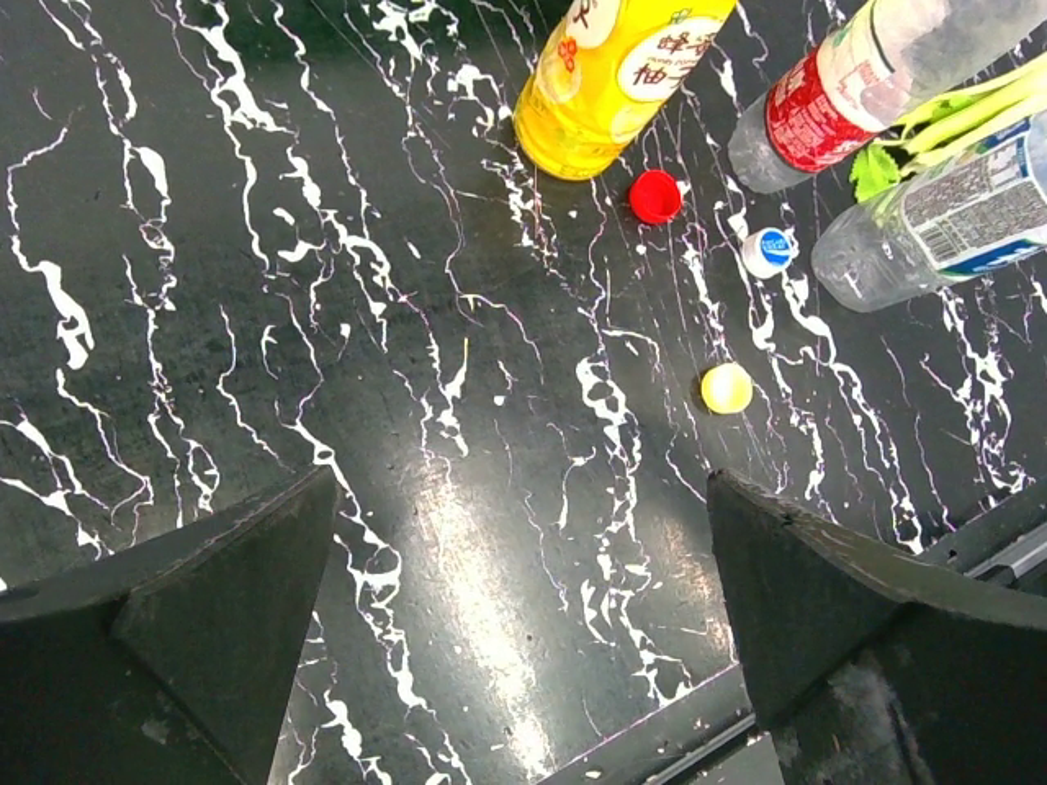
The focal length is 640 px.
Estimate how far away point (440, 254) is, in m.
0.359
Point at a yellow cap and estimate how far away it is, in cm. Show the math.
Pixel: (725, 383)
Edges: (700, 388), (751, 388)
Size in pixels = 751 - 700 = 51 px
Physical size ~ 3.3 cm
Depth = focal length * physical size / size in pixels = 640 * 3.3 / 51 = 41.4 cm
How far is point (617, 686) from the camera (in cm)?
35.4
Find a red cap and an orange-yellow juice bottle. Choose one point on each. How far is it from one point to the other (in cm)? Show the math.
Red cap: pixel (656, 200), depth ~ 40.6 cm
Orange-yellow juice bottle: pixel (615, 58), depth ~ 29.0 cm
Gap across the image ~ 5.1 cm
Depth gap = 40.6 - 29.0 = 11.6 cm
Total distance = sqrt(gap across the image**2 + depth gap**2) = sqrt(5.1**2 + 11.6**2) = 12.7 cm
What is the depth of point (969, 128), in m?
0.494
